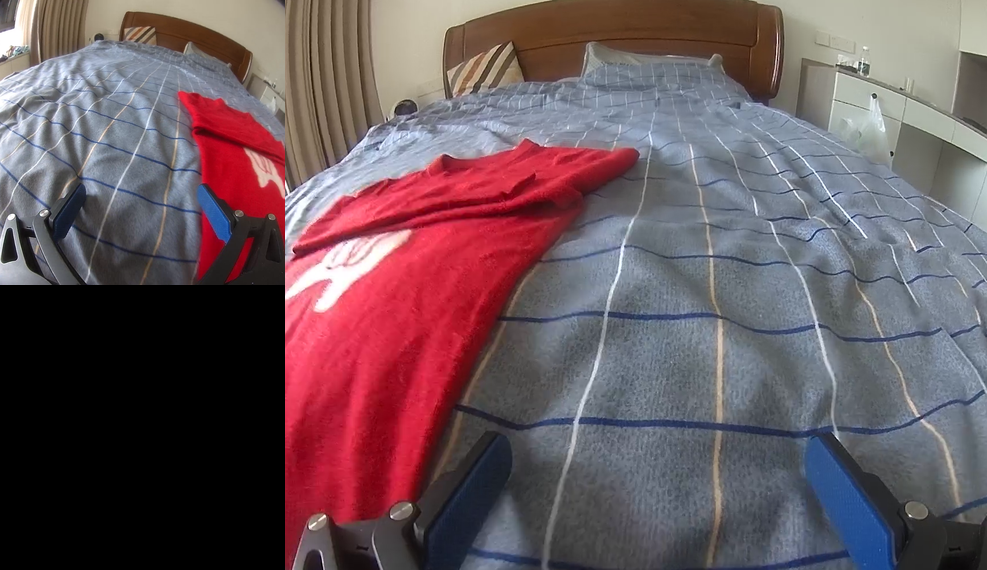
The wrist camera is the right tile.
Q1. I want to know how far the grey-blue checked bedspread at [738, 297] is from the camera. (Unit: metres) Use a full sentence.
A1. The depth of the grey-blue checked bedspread at [738, 297] is 0.165 m.

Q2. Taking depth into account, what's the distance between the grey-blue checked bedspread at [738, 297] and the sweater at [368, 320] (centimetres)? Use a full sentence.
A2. As the crow flies, the grey-blue checked bedspread at [738, 297] to the sweater at [368, 320] is 19.1 cm.

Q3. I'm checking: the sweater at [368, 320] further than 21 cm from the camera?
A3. no

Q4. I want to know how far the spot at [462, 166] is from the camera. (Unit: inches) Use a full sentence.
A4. The spot at [462, 166] lies at roughly 16.5 in from the camera.

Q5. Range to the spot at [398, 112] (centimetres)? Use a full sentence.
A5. The range from the camera to the spot at [398, 112] is 159.6 cm.

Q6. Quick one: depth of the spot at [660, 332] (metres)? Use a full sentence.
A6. The range from the camera to the spot at [660, 332] is 0.139 m.

